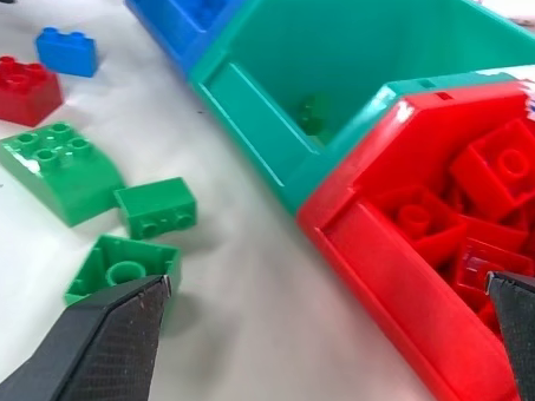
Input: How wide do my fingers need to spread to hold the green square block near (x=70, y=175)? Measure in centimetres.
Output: I'd estimate 3.5 cm.
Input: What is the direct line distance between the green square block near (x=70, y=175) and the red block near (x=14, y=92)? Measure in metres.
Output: I'd say 0.071 m.
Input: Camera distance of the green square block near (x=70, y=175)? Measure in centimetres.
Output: 20.5 cm from the camera.
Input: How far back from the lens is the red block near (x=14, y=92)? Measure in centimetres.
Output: It's about 23.4 cm away.
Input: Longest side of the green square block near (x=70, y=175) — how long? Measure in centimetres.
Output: I'd say 5.3 cm.
